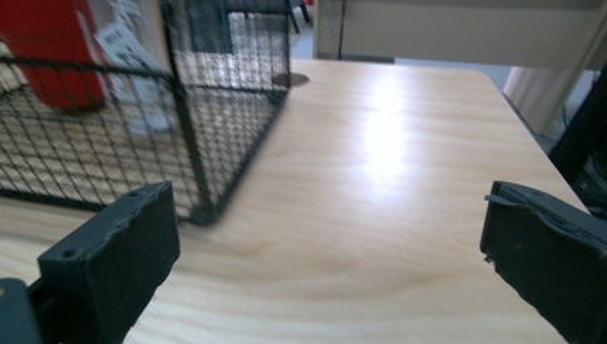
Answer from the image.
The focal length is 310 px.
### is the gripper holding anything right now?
no, the jaws are open and empty

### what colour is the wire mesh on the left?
black

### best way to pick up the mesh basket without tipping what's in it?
grip the rim, keep it level

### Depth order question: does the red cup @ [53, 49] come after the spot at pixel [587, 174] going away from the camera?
nope

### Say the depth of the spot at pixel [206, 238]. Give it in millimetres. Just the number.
193

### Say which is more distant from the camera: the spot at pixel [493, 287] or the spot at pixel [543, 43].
spot at pixel [543, 43]

